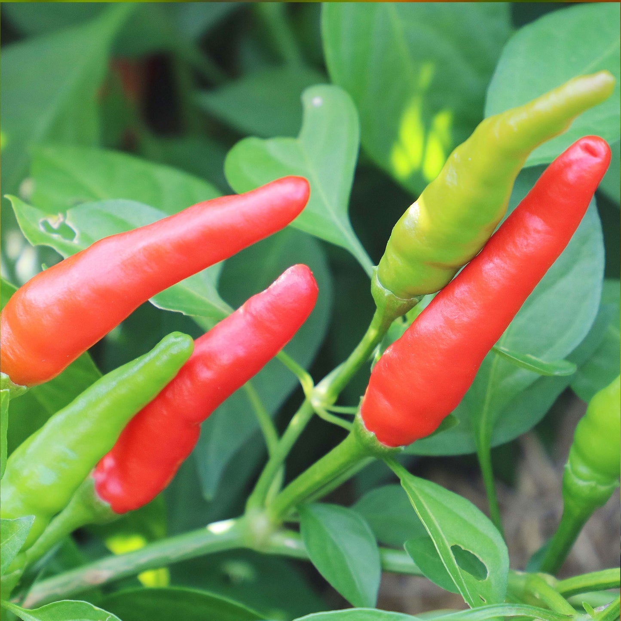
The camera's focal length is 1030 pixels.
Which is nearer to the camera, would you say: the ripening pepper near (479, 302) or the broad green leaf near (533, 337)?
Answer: The ripening pepper.
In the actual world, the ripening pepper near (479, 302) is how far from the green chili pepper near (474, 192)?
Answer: 0.6 inches.
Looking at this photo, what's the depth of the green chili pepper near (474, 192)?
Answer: 4.7 inches.
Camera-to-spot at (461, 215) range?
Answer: 4.8 inches.
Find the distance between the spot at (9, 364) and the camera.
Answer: 5.6 inches.
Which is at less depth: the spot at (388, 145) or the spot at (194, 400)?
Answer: The spot at (194, 400).
